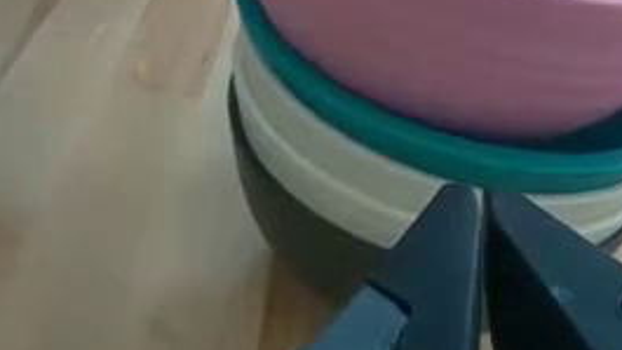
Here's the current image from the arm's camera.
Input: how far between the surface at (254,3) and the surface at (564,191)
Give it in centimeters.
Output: 9.3 cm
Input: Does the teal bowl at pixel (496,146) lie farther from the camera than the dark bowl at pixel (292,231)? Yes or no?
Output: no
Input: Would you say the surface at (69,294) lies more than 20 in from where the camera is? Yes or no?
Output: no
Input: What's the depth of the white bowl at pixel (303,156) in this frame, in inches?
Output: 7.7 in
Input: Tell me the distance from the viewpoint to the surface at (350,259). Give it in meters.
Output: 0.209 m
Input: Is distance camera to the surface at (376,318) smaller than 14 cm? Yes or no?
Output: yes
